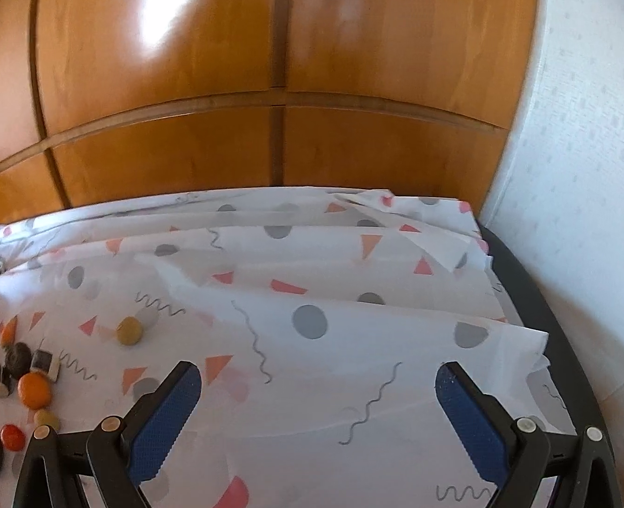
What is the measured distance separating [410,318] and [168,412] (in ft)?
0.612

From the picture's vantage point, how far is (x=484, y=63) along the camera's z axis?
0.295 m

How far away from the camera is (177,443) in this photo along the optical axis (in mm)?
165

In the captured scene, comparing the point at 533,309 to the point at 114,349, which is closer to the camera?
the point at 114,349

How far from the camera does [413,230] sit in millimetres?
332

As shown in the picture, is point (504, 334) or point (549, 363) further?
point (549, 363)

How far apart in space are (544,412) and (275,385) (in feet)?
0.896

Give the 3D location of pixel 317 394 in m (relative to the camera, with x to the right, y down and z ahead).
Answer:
(0.004, 0.111, 0.207)

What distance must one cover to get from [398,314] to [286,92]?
0.298 metres

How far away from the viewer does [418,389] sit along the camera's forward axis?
20.7 centimetres

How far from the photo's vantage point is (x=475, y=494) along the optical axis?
0.135 metres

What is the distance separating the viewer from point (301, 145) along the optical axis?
0.376 m

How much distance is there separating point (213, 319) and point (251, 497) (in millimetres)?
165

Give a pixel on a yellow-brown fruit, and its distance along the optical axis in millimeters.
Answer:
(130, 331), 222 millimeters

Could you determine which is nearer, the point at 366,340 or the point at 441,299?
the point at 366,340

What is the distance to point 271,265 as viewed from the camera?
30.5cm

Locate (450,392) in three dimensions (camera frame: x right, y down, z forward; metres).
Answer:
(0.051, 0.050, 0.088)

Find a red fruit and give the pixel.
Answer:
[12, 436]

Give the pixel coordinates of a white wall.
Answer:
[603, 186]

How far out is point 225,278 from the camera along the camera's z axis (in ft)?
0.928
